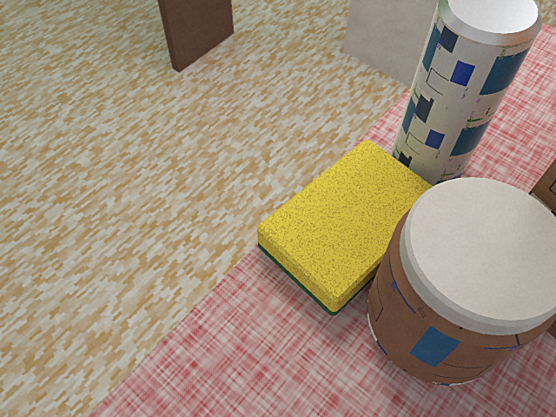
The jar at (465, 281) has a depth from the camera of 21 cm.
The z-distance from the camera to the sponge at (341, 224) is 31 cm.
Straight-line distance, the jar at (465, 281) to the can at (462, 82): 11 cm.
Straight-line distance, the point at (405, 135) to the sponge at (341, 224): 8 cm.
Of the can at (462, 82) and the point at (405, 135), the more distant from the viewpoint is the point at (405, 135).
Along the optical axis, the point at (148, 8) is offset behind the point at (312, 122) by 32 cm.
